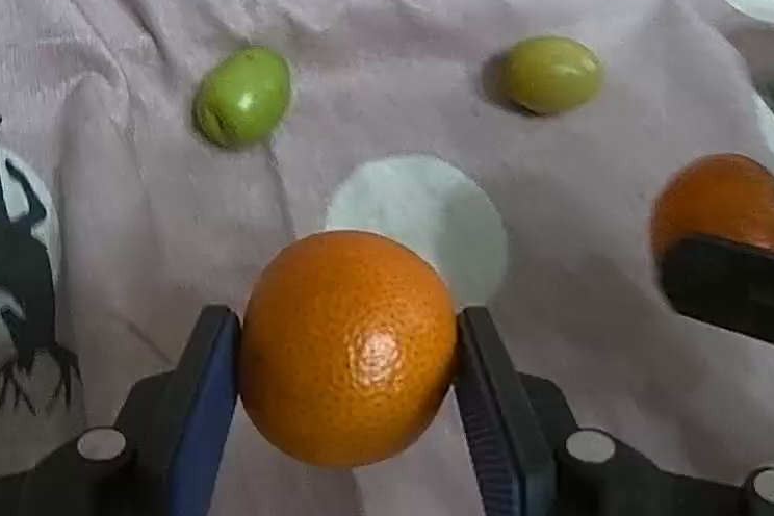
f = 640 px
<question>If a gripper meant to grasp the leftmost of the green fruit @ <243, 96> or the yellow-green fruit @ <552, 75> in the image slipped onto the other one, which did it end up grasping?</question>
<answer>the yellow-green fruit</answer>
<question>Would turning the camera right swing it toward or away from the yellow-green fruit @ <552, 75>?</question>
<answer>toward</answer>
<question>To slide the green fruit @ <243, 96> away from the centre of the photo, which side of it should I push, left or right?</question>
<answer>right</answer>
